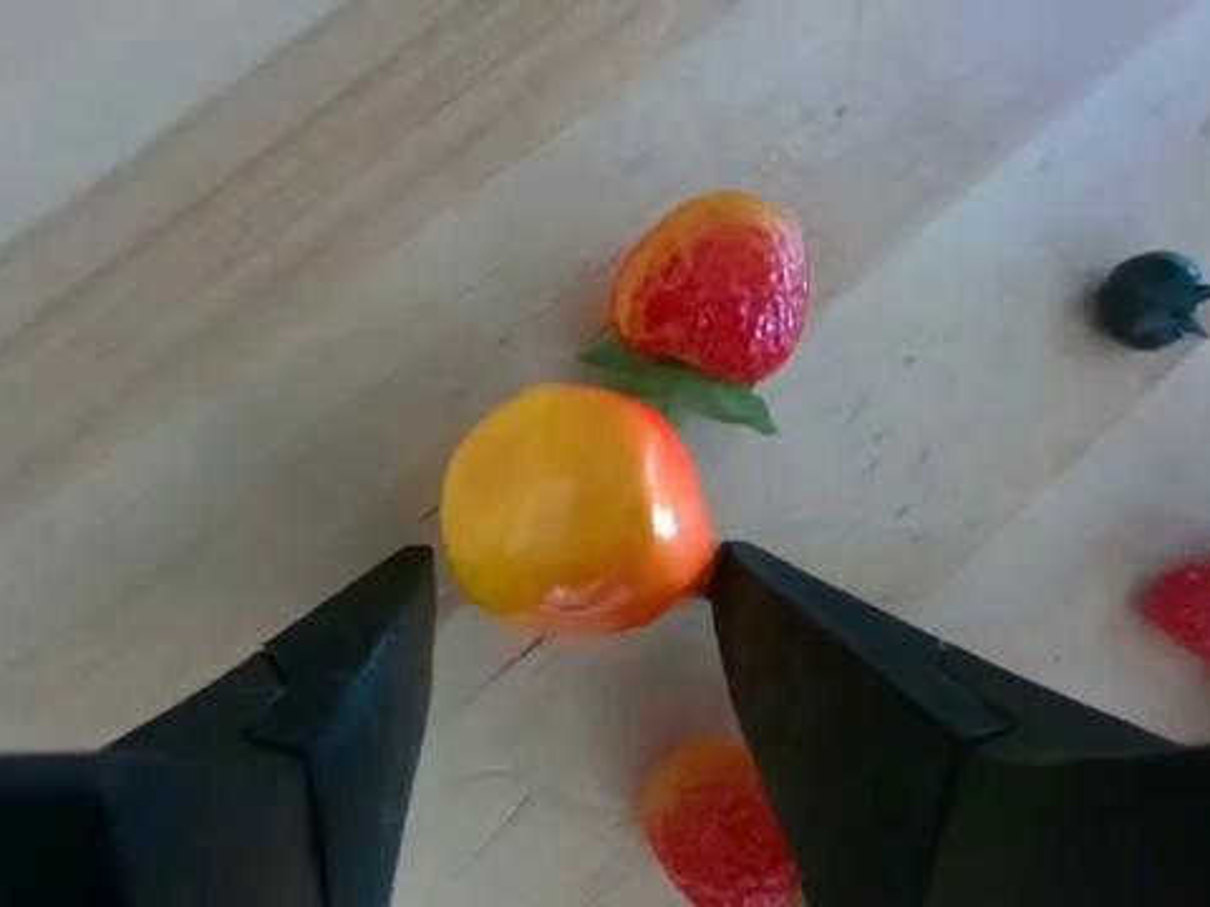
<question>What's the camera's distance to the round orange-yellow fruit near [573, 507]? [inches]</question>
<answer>3.8 in</answer>
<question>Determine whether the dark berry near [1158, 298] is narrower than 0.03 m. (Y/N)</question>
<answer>Y</answer>
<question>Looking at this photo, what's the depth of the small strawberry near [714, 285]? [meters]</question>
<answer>0.102 m</answer>
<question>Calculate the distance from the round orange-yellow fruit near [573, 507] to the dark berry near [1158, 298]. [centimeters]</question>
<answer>10.2 cm</answer>
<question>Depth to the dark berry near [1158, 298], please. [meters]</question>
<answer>0.126 m</answer>
